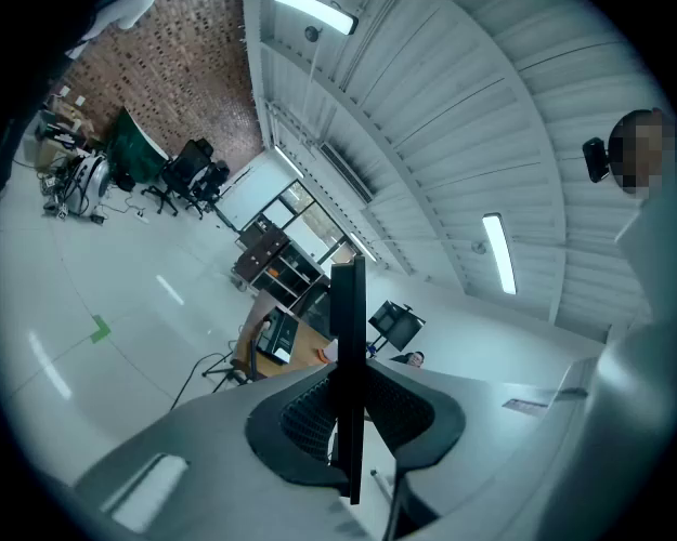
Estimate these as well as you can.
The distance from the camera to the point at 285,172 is 411.7 centimeters.
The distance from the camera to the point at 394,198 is 260.0 centimeters.
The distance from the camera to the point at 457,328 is 219.0 centimeters.
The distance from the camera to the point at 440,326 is 242.3 centimeters.
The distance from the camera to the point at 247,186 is 395.2 centimeters.
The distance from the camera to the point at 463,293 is 262.5 centimeters.
